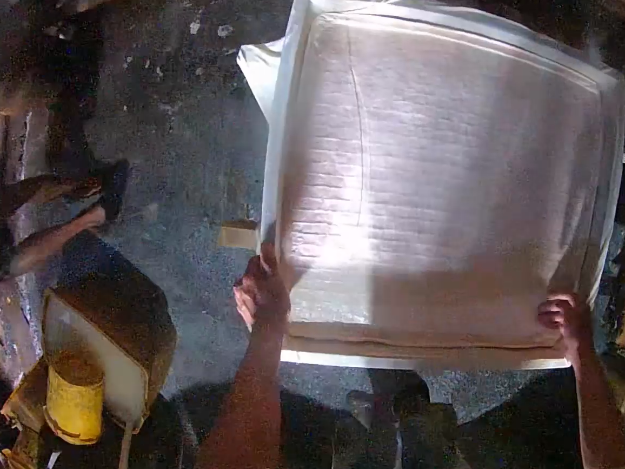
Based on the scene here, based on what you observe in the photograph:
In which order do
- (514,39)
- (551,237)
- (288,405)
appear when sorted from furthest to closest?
(288,405) → (551,237) → (514,39)

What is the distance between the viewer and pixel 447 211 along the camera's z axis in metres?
0.477

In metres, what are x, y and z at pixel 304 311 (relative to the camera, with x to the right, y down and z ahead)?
(-0.014, 0.120, 0.523)

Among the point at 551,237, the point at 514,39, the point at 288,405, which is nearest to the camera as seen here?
the point at 514,39

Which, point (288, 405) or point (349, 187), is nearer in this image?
point (349, 187)

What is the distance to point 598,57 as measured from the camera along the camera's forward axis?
0.342m

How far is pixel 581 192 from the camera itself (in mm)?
429

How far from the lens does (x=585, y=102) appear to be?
0.394m

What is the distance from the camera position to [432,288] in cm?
49.9

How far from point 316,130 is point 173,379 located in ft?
4.010

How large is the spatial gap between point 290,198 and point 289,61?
199 mm

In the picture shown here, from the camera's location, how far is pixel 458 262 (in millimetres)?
486

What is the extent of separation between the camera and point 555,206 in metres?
0.445

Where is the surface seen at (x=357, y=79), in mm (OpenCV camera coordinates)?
(56, -228, 450)

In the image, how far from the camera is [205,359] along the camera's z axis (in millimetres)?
1206

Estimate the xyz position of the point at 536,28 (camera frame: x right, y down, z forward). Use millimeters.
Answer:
(314, -337, 355)

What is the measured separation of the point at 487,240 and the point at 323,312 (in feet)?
0.939

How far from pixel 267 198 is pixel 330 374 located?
0.898 metres

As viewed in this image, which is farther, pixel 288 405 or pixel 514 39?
pixel 288 405

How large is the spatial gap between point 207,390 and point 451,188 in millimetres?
1232

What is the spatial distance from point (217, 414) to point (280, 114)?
4.234ft

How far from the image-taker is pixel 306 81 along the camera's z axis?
453mm
